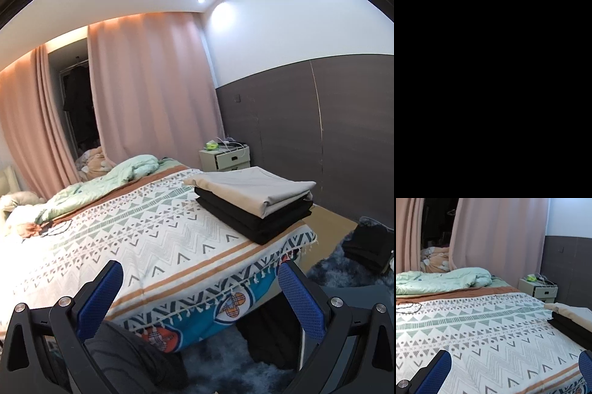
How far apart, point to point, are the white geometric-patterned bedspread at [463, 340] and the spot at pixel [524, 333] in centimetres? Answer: 31 cm
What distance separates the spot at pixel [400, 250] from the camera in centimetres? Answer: 158 cm
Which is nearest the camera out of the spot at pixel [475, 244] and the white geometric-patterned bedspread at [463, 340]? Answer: the white geometric-patterned bedspread at [463, 340]
